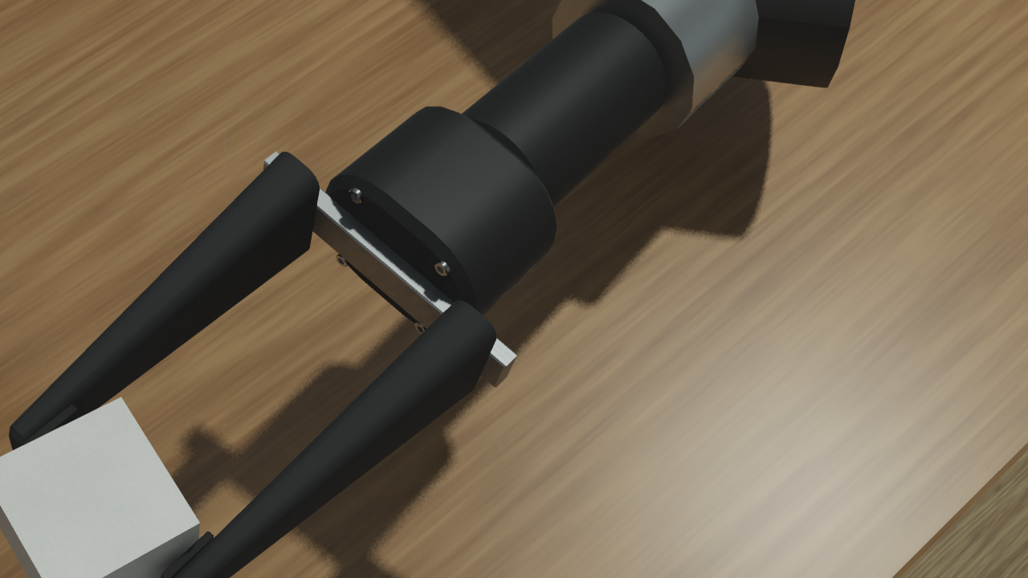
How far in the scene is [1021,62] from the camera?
0.580 metres

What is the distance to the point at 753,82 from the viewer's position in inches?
22.53

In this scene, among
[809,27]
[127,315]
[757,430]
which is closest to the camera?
[127,315]

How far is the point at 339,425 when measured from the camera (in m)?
0.346

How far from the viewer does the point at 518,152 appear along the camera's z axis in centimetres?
40.0

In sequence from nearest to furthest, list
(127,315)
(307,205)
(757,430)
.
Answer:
(127,315) → (307,205) → (757,430)

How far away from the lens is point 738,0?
1.476ft

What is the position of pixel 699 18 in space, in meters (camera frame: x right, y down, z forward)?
(0.063, -0.092, 0.437)

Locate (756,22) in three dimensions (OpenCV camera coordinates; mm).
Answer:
(86, -95, 459)

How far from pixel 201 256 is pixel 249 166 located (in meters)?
0.193

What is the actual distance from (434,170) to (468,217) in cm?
1.8

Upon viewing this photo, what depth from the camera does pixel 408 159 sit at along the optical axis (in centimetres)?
38.5

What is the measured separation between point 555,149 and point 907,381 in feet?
0.619

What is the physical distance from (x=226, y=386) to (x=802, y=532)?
225 millimetres

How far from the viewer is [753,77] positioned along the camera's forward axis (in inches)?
19.20

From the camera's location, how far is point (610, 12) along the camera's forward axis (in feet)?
1.455

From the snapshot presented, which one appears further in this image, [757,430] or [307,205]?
[757,430]

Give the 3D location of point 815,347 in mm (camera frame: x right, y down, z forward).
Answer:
(119, 23, 511)

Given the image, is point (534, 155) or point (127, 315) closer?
point (127, 315)

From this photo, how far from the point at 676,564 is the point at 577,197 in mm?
160

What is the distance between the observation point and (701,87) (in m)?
0.446

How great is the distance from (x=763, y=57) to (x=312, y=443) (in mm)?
230
